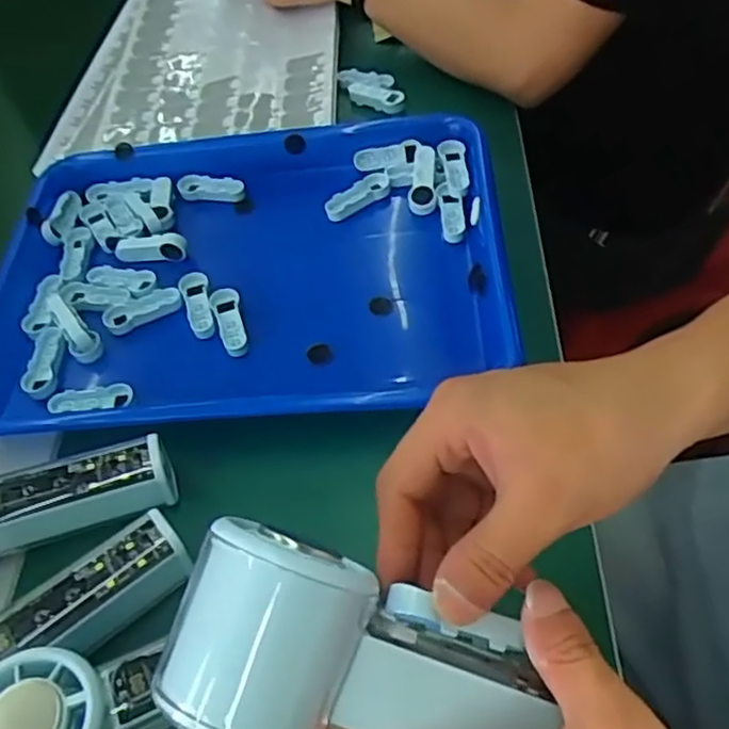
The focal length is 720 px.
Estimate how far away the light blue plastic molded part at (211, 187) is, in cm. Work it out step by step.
Edges: (176, 187), (245, 190)
Physical size ~ 5.2 cm
Size in the image = sqrt((245 - 176)**2 + (190 - 187)**2) = 69 px
Distance = focal length * physical size / size in the image = 720 * 5.2 / 69 = 54.3 cm
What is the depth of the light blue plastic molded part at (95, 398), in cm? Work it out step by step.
Edges: (46, 405), (133, 394)
Physical size ~ 5.3 cm
Size in the image = sqrt((133 - 46)**2 + (405 - 394)**2) = 88 px
Distance = focal length * physical size / size in the image = 720 * 5.3 / 88 = 43.4 cm
